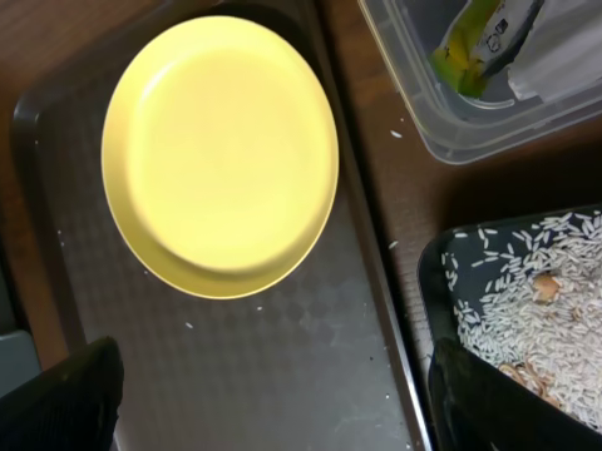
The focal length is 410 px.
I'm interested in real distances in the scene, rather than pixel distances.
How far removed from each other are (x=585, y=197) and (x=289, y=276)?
0.170m

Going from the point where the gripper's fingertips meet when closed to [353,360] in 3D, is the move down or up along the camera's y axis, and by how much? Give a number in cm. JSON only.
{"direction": "down", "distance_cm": 5.3}

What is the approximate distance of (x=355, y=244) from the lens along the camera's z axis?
25.6cm

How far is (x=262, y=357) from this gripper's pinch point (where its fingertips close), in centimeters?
20.8

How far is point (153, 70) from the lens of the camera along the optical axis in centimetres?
28.1

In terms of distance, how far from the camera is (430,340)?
251 millimetres

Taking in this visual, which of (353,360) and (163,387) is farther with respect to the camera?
(163,387)

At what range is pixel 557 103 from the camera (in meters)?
0.209

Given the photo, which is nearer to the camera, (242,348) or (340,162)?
(340,162)

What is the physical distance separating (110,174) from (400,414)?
0.263m

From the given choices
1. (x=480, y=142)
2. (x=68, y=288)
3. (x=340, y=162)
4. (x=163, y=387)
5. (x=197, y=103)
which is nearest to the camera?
(x=480, y=142)

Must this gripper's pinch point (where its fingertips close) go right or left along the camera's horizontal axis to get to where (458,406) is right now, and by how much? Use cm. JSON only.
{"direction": "right", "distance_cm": 3.9}

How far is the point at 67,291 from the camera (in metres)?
0.359

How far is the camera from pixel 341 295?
10.39 inches

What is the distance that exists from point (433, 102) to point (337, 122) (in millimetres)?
54

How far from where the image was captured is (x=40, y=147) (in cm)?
34.8

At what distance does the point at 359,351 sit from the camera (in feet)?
0.869

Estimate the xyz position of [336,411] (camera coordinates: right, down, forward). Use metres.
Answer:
(0.024, 0.126, 0.277)

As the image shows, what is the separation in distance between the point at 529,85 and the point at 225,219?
194 millimetres

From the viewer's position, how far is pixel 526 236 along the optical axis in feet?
0.732

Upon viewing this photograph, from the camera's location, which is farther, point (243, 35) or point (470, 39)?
point (243, 35)

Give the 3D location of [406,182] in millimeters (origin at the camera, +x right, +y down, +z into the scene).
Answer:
(61, -25, 243)

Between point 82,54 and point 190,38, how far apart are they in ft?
0.364

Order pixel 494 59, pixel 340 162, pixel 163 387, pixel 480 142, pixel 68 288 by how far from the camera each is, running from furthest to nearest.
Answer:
pixel 68 288 → pixel 163 387 → pixel 340 162 → pixel 480 142 → pixel 494 59

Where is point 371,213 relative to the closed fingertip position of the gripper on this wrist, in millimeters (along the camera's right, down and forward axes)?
(50, -42, 158)

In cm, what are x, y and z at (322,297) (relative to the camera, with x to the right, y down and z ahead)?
(1.4, 4.7, 26.9)

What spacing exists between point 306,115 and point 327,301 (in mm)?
119
